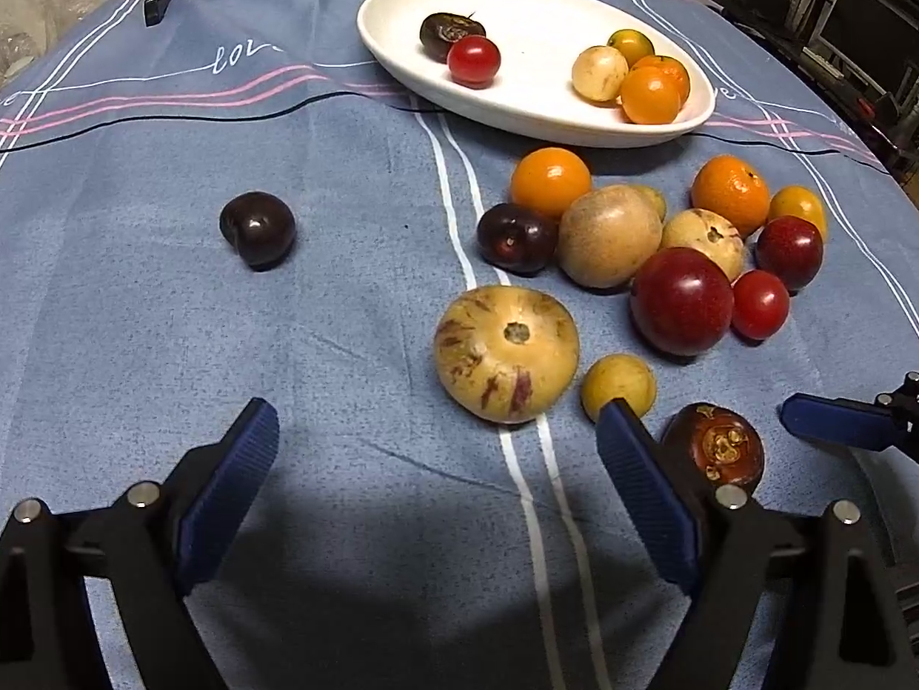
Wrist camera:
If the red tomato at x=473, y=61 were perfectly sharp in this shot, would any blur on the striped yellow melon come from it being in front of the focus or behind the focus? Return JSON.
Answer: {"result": "in front of the focus"}
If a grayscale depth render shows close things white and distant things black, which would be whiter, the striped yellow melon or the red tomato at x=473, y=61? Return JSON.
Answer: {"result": "the striped yellow melon"}
